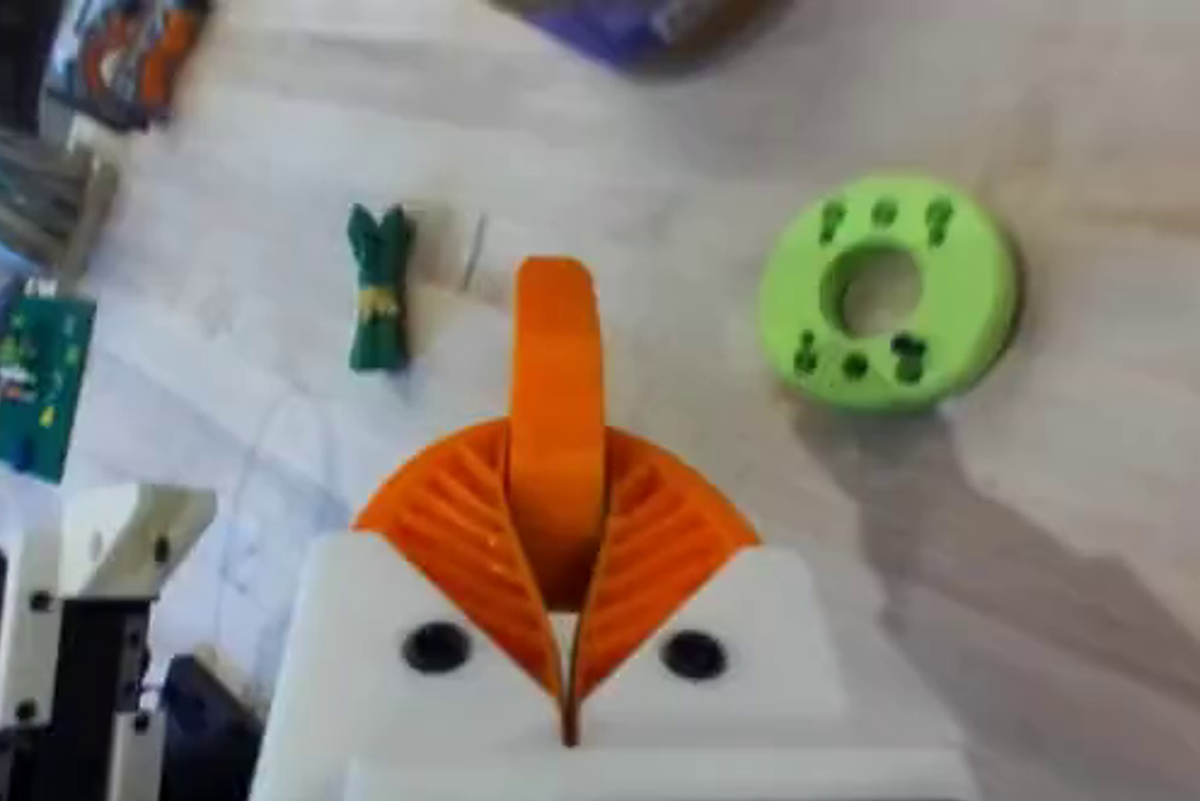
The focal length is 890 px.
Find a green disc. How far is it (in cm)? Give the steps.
Pixel: (893, 371)
Opposite edges: (760, 294), (1017, 294)
Size in the image = 1017 - 760 = 257 px
True size ~ 8.9 cm
Depth = focal length * true size / size in the image = 890 * 8.9 / 257 = 30.8 cm
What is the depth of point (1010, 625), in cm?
29.3
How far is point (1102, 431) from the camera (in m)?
0.285
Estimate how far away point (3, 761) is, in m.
0.325
